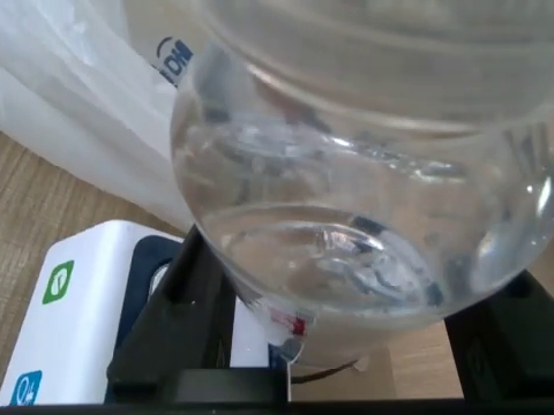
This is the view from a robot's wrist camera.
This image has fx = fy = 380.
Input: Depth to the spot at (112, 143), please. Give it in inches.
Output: I'd estimate 8.5 in.
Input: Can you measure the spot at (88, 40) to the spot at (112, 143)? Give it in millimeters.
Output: Best guess: 54 mm.
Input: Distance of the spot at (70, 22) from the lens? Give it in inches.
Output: Approximately 7.1 in.
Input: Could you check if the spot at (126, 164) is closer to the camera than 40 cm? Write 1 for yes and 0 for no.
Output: 1
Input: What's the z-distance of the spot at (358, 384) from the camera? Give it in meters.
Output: 0.337 m from the camera.
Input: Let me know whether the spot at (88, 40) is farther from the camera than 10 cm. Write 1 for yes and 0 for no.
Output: 1
